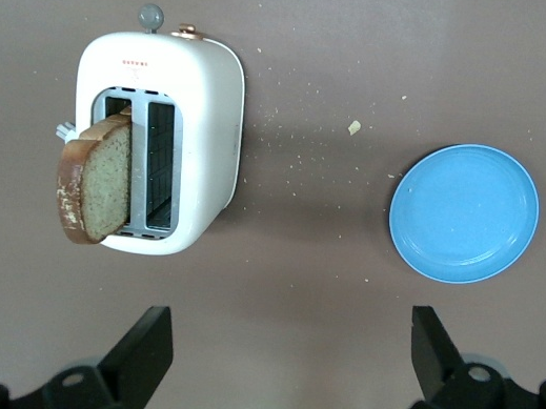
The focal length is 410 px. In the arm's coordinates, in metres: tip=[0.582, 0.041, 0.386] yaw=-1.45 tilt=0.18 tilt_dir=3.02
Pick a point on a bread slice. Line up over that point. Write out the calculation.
Bread slice: pixel (95, 166)
Spot straight below the gripper: (323, 131)
Offset right in the picture ~ -0.186 m
Offset up in the picture ~ 0.012 m (measured parallel to the ground, though from here the point appears below the landing spot)
Picture right, in the arm's axes = (cos(yaw), sin(yaw)) = (cos(-1.45), sin(-1.45)) = (0.121, -0.993)
Picture up, in the arm's axes = (-sin(yaw), cos(yaw)) = (0.993, 0.121)
Move = offset right * picture right + offset up * picture up = -0.186 * (0.121, -0.993) + 0.012 * (0.993, 0.121) = (-0.011, 0.186) m
New position = tip + move = (0.582, 0.041) + (-0.011, 0.186) = (0.571, 0.227) m
Distance to move = sqrt((-0.011)**2 + 0.186**2) = 0.186 m
Lined up to begin with (within 0.02 m)? 0.186 >= 0.02, so no
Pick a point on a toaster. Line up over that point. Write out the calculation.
Toaster: pixel (179, 80)
Spot straight below the gripper: (323, 131)
Offset right in the picture ~ -0.126 m
Offset up in the picture ~ 0.080 m
Picture right, in the arm's axes = (cos(yaw), sin(yaw)) = (cos(-1.45), sin(-1.45)) = (0.121, -0.993)
Picture up, in the arm's axes = (-sin(yaw), cos(yaw)) = (0.993, 0.121)
Move = offset right * picture right + offset up * picture up = -0.126 * (0.121, -0.993) + 0.080 * (0.993, 0.121) = (0.064, 0.135) m
New position = tip + move = (0.582, 0.041) + (0.064, 0.135) = (0.646, 0.176) m
Distance to move = sqrt(0.064**2 + 0.135**2) = 0.149 m
Lined up to begin with (within 0.02 m)? 0.149 >= 0.02, so no
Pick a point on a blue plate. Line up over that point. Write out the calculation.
Blue plate: pixel (464, 208)
Spot straight below the gripper: (323, 131)
Offset right in the picture ~ 0.191 m
Offset up in the picture ~ -0.108 m
Picture right, in the arm's axes = (cos(yaw), sin(yaw)) = (cos(-1.45), sin(-1.45)) = (0.121, -0.993)
Picture up, in the arm's axes = (-sin(yaw), cos(yaw)) = (0.993, 0.121)
Move = offset right * picture right + offset up * picture up = 0.191 * (0.121, -0.993) + (-0.108) * (0.993, 0.121) = (-0.084, -0.203) m
New position = tip + move = (0.582, 0.041) + (-0.084, -0.203) = (0.498, -0.162) m
Distance to move = sqrt((-0.084)**2 + (-0.203)**2) = 0.220 m
Lined up to begin with (within 0.02 m)? 0.220 >= 0.02, so no
